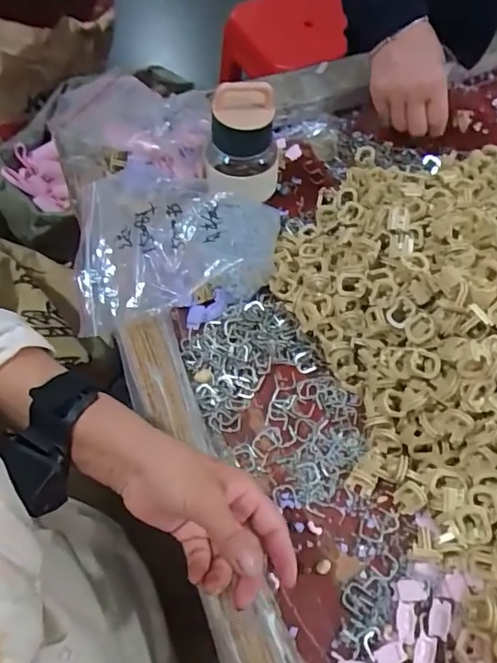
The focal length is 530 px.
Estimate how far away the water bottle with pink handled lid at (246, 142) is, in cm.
52.5
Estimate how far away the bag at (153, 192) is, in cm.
52.7
